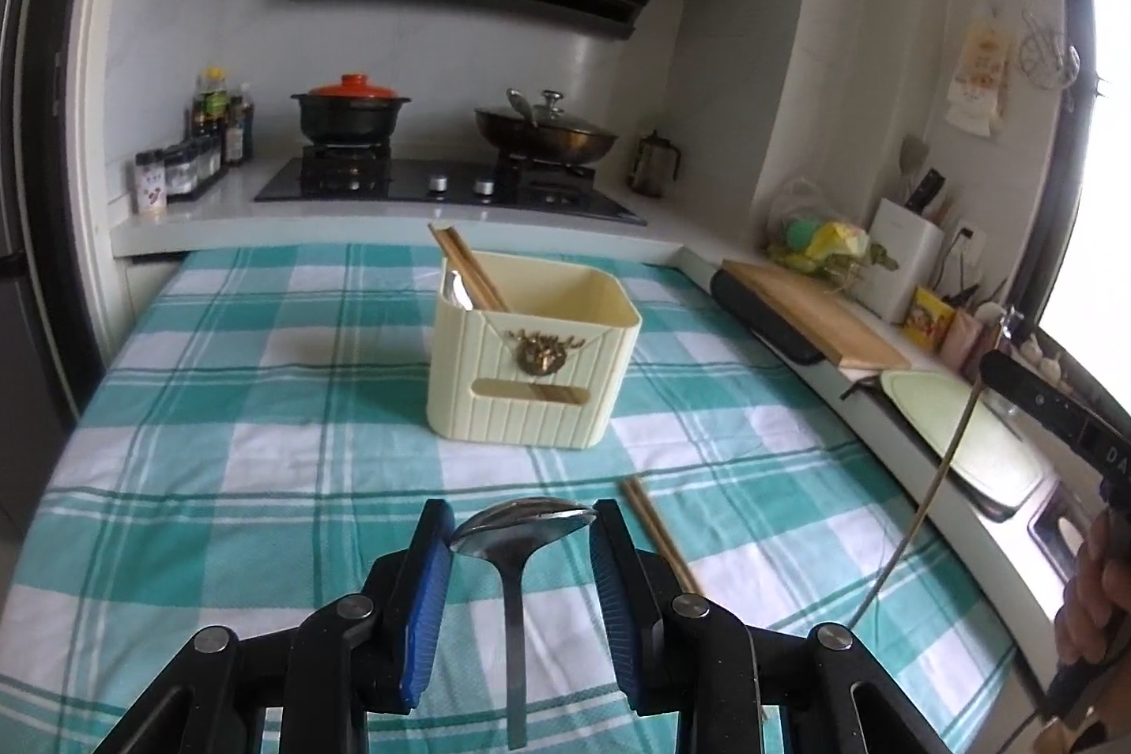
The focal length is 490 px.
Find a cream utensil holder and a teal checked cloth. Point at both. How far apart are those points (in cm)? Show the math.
Cream utensil holder: pixel (533, 375), depth ≈ 37.8 cm
Teal checked cloth: pixel (256, 450), depth ≈ 35.8 cm
Gap in the image plane ≈ 23.4 cm
Depth gap = 37.8 - 35.8 = 2.0 cm
Total distance = √(gap in the image plane² + depth gap²) = √(23.4² + 2.0²) = 23.5 cm
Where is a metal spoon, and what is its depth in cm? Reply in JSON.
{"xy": [507, 531], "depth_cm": 11.3}
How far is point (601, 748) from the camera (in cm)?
21.9
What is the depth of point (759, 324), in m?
0.683
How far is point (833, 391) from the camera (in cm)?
55.3
